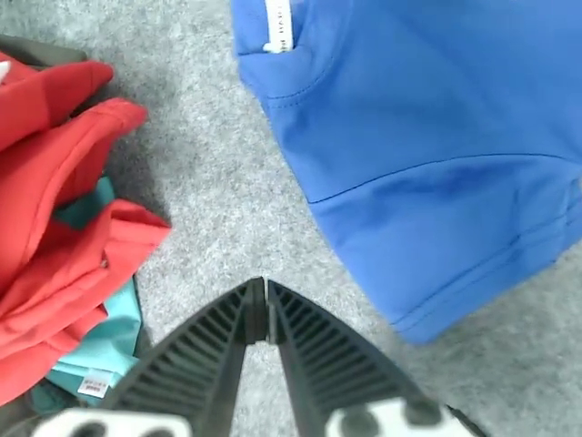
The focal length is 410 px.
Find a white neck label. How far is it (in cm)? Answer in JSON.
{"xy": [279, 20], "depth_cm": 19.9}
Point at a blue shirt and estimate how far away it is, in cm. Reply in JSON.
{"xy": [425, 117], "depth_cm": 21.7}
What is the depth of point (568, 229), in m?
0.219
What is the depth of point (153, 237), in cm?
23.1
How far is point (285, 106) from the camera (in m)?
0.211
